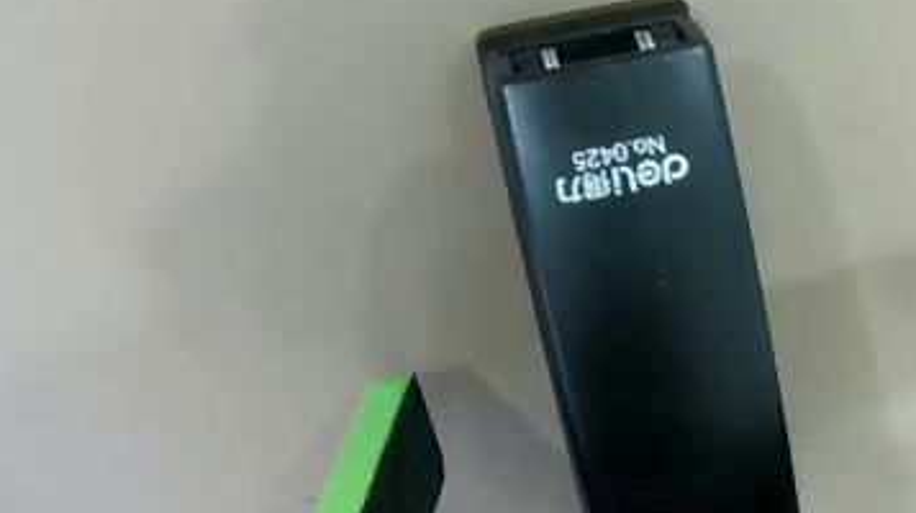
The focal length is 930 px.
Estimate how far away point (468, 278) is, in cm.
15.5
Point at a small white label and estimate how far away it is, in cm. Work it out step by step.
Pixel: (609, 170)
Endpoints: (554, 183), (681, 154)
Size in pixels = √((681 - 554)² + (183 - 154)²) = 130 px
True size ≈ 1.6 cm
Distance from the camera = focal length · true size / size in pixels = 930 · 1.6 / 130 = 11.4 cm
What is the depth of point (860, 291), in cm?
16.5
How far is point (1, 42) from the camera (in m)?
0.134
